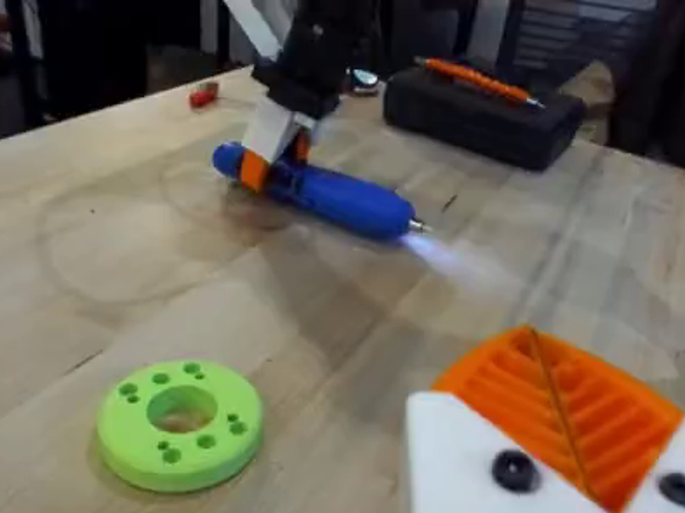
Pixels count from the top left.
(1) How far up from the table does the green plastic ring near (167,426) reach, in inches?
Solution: Roughly 0.8 inches.
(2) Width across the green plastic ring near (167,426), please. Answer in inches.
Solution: Roughly 3.4 inches.
